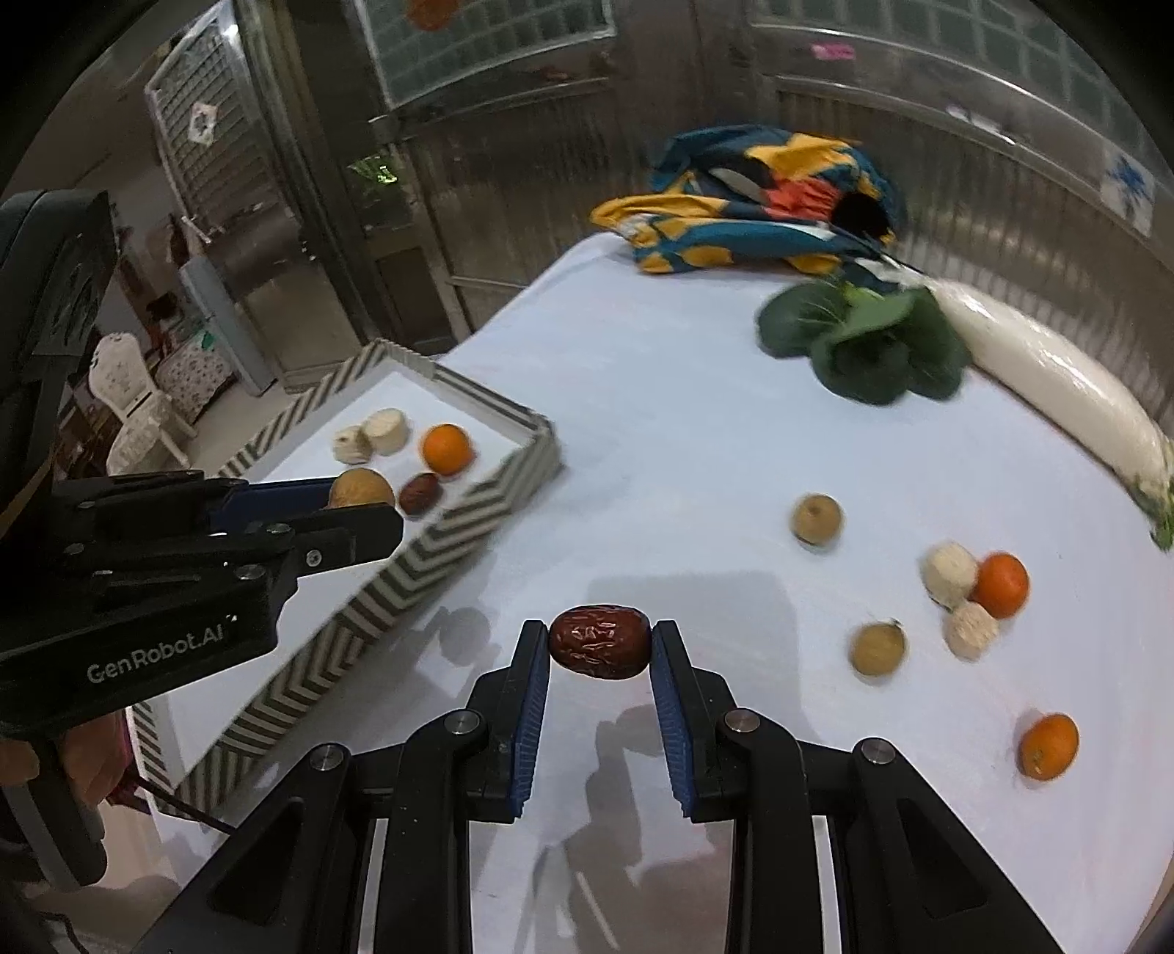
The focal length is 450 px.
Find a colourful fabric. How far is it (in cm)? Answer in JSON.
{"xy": [735, 194], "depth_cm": 41.4}
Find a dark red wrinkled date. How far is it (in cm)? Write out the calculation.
Position in the image: (593, 641)
Endpoints: (599, 605), (599, 677)
Size in pixels = 677 - 605 = 72 px
True size ≈ 1.9 cm
Distance = focal length × true size / size in pixels = 450 × 1.9 / 72 = 11.9 cm
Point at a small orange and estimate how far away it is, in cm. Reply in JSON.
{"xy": [446, 448], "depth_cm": 25.6}
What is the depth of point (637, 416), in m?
0.28
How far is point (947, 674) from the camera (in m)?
0.15
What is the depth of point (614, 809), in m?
0.15
